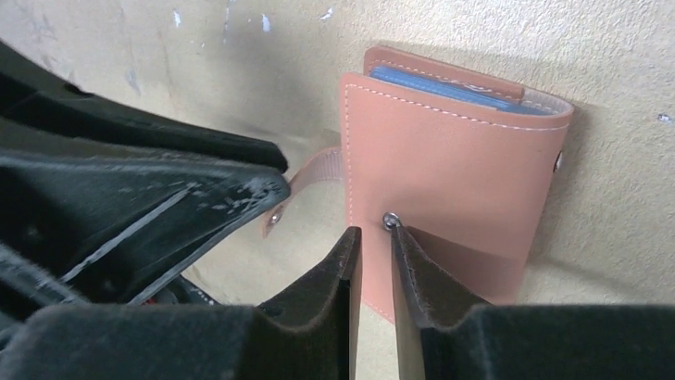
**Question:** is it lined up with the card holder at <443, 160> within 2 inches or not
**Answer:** Yep

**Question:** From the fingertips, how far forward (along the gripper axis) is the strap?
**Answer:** Roughly 1.4 inches

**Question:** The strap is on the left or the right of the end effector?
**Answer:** Left

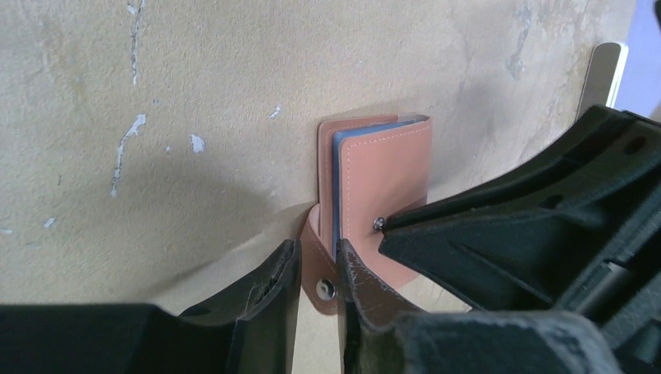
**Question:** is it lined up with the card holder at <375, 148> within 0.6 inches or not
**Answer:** Nope

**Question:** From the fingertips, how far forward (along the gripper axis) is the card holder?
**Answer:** Roughly 2.1 inches

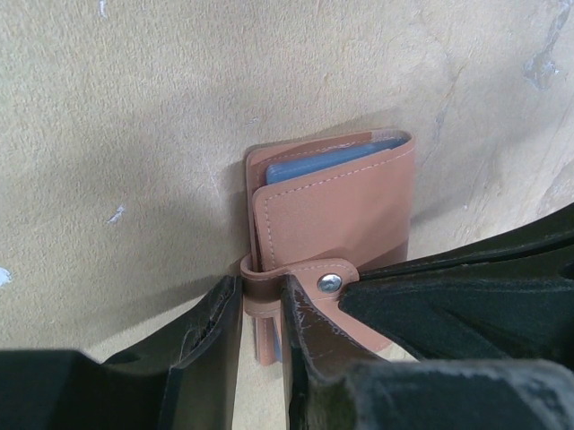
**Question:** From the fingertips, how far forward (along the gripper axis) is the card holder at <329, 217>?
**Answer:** Roughly 0.8 inches

